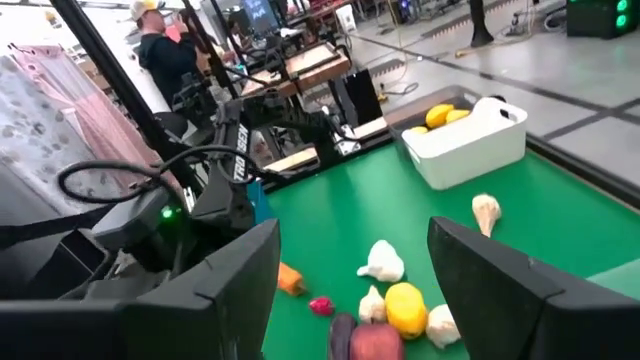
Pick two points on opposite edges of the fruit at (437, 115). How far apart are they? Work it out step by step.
Physical size ≈ 5.5 cm
Edges: (425, 120), (448, 112)
Size in the image = sqrt((448 - 425)^2 + (120 - 112)^2) = 24 px
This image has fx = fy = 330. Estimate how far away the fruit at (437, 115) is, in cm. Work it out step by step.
Distance = focal length * physical size / size in the image = 330 * 5.5 / 24 = 75.6 cm
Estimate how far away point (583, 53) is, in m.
2.658
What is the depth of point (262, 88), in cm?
233.3
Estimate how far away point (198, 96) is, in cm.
226.9
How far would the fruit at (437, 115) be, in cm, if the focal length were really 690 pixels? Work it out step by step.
Distance = focal length * physical size / size in the image = 690 * 5.5 / 24 = 158.1 cm
